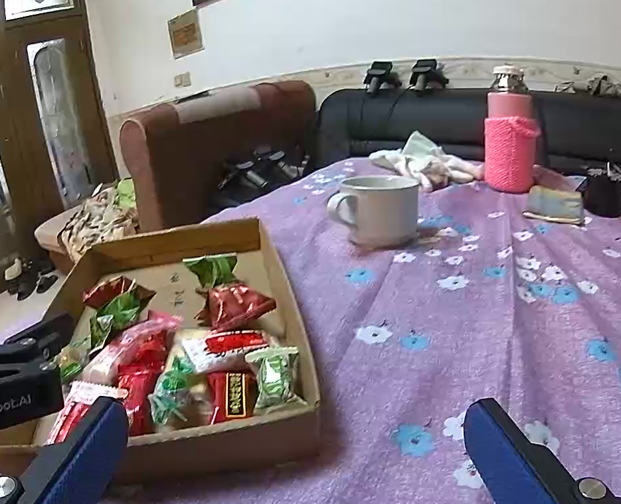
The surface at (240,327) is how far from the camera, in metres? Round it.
0.29 m
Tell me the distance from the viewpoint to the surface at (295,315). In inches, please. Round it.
11 in
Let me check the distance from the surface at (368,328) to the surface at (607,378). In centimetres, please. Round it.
18 cm
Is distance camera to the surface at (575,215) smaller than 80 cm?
yes
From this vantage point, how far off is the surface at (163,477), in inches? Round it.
7 in
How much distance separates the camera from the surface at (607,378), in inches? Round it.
8 in
